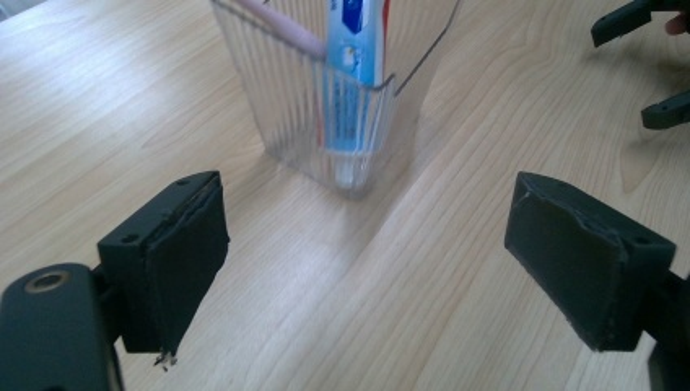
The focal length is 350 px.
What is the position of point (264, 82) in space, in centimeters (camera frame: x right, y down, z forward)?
(-4.3, -6.1, 18.8)

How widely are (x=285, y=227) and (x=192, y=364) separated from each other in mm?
91

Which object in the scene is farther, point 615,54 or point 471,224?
point 615,54

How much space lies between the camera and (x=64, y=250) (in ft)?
0.701

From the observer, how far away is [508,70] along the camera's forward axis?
1.002 ft

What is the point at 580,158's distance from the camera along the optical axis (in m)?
0.262

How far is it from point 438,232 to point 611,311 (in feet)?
0.525

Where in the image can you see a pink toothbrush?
[280,26]

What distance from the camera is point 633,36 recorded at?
1.102ft

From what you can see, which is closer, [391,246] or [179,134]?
[391,246]

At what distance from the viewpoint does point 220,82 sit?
0.286 meters

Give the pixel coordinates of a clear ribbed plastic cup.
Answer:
(342,106)

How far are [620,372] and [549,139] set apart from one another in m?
0.160

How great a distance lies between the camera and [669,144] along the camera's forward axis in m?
0.272

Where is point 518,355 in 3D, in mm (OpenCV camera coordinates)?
(96, 89, 194)

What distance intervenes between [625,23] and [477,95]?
5.55 inches

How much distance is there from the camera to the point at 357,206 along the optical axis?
0.774 ft

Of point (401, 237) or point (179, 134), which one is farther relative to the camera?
point (179, 134)

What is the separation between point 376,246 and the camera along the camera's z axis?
0.729ft
